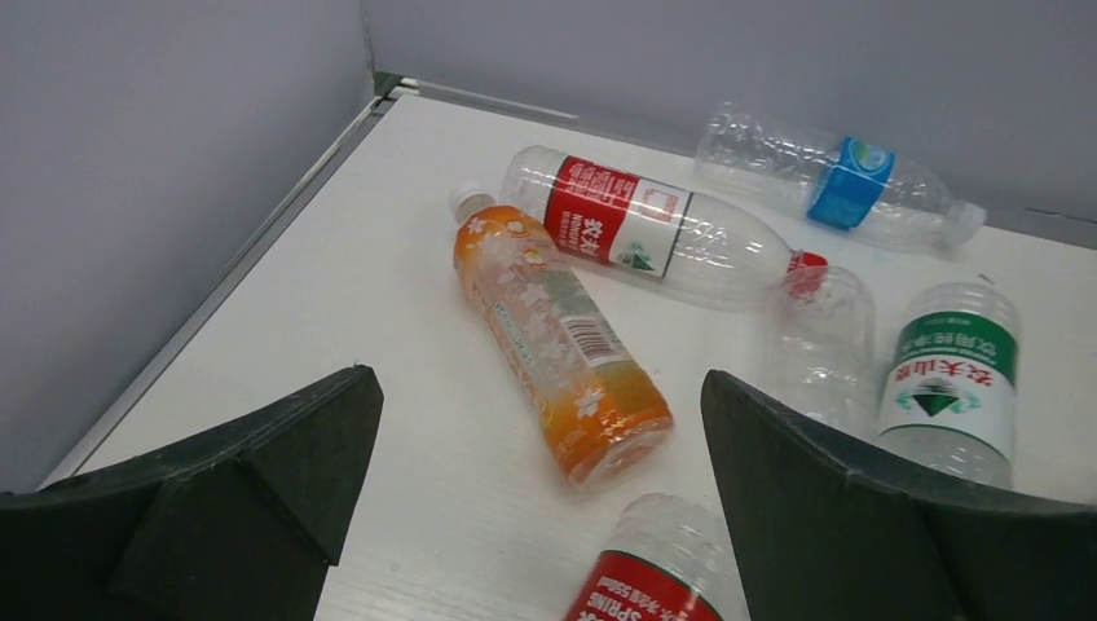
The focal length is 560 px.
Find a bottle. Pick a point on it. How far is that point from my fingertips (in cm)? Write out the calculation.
Where the fingertips would meet: at (538, 379), depth ≈ 14.9 cm
Bottle: at (595, 397), depth ≈ 27.2 cm
Forward = object depth - fingertip depth = 27.2 - 14.9 = 12.3 cm
Right of the fingertips ≈ 2.4 cm
Down from the fingertips ≈ 2.3 cm
Distance = √(forward² + right² + down²) = √(12.3² + 2.4² + 2.3²) = 12.7 cm
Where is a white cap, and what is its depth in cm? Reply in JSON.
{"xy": [965, 219], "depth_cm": 42.6}
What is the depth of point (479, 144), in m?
0.497
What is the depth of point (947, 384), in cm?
29.6
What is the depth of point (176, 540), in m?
0.072
